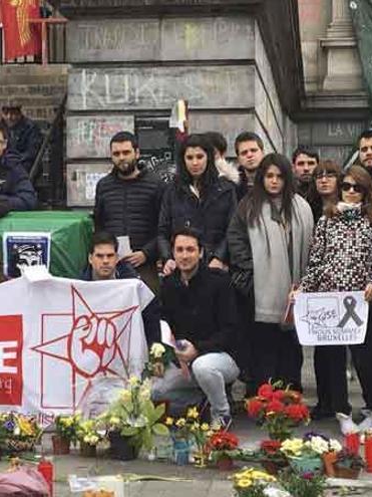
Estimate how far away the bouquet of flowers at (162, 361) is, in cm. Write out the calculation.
Endpoints: (160, 341), (160, 377)
Real size ≈ 22.6 cm
Size in the image = 377 − 341 = 36 px
Focal length ≈ 1350 px
Distance = focal length × real size ÷ size in the image = 1350 × 22.6 ÷ 36 = 847.5 cm
